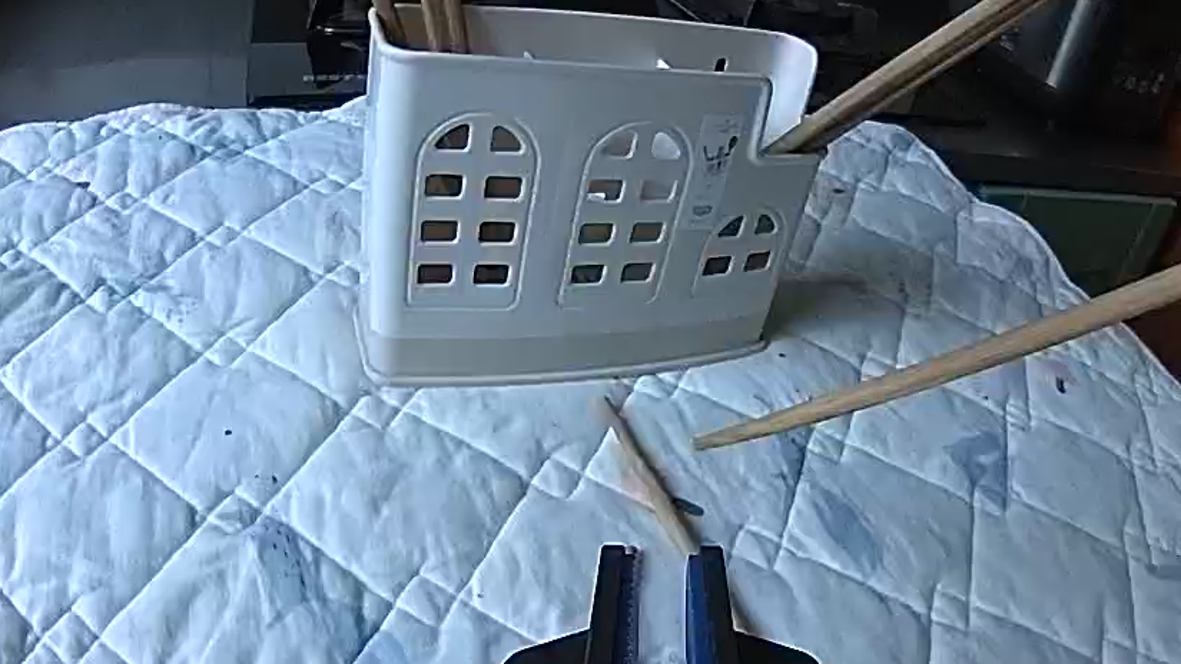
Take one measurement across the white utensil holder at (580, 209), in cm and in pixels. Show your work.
Physical size ≈ 15.7 cm
Edge pixels: (582, 377), (598, 14)
Apparent size = √((598 − 582)² + (377 − 14)²) = 363 px
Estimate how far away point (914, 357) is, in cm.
45.9
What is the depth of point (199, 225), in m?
0.420
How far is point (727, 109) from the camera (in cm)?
33.1
